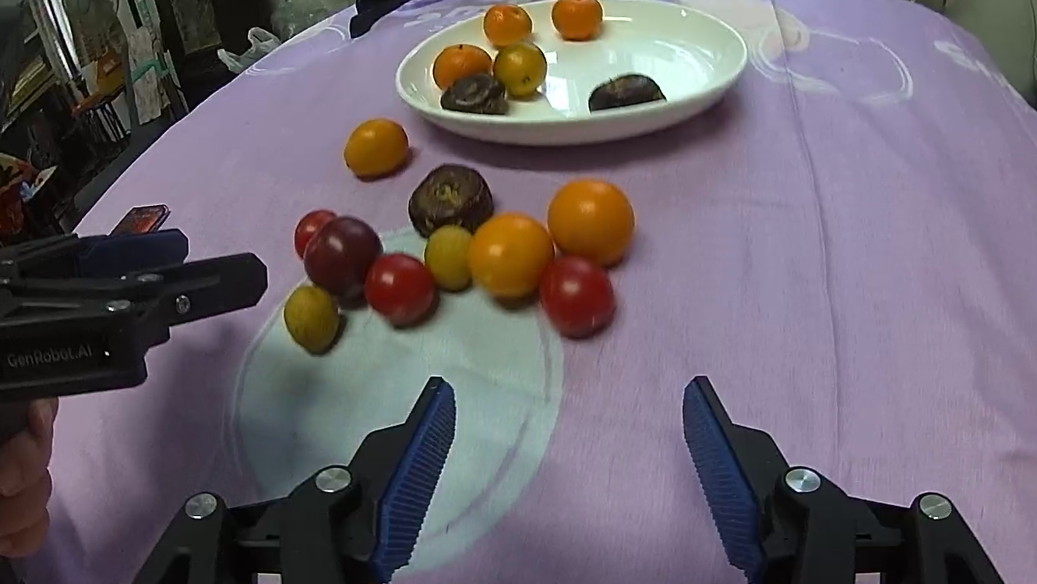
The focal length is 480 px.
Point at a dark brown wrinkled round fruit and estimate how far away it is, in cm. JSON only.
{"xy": [453, 196], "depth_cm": 23.0}
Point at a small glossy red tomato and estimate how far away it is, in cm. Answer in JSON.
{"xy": [401, 291], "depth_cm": 18.9}
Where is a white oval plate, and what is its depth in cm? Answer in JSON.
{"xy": [695, 55], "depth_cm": 34.7}
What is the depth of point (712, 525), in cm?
13.1
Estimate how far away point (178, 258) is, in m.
0.17
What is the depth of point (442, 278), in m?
0.20
